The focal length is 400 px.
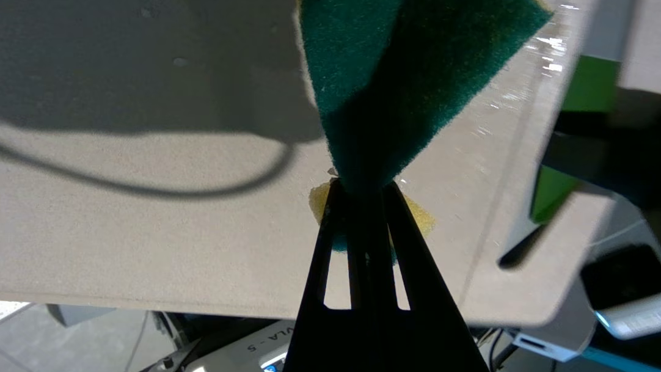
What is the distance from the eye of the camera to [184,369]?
0.44 metres

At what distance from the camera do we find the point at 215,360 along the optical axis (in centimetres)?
44.3

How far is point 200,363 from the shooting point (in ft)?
1.45

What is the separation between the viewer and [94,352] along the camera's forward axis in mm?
1356

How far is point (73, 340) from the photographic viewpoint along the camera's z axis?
1.31 meters

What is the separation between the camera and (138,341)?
1428 millimetres

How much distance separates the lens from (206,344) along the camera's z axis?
0.47 m
